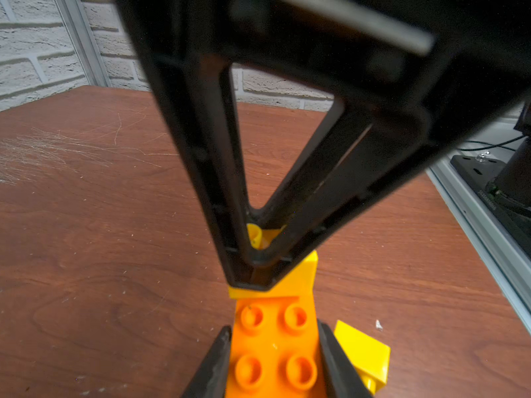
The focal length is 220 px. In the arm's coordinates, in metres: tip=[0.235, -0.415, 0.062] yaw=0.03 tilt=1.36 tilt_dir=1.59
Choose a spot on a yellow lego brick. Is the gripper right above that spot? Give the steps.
Yellow lego brick: at (366, 351)
Going straight down, the gripper lands at: (276, 331)
Gap right in the image ≈ 0.049 m
Gap up in the image ≈ 0.005 m (as if seen from straight overhead; perspective puts the point's pixel below the landing spot)
Image right, in the arm's axes = (cos(yaw), sin(yaw)) = (cos(0.03), sin(0.03)) = (1.000, 0.030)
Image up, in the arm's axes = (-sin(yaw), cos(yaw)) = (-0.030, 1.000)
Move = gap right × image right + gap up × image up = 0.049 × (1.000, 0.030) + 0.005 × (-0.030, 1.000) = (0.049, 0.006) m
New position = tip + move = (0.235, -0.415) + (0.049, 0.006) = (0.284, -0.409) m
Length of the move = √(0.049² + 0.006²) = 0.049 m
Lined up (within 0.02 m)? 0.049 ≥ 0.02, so no
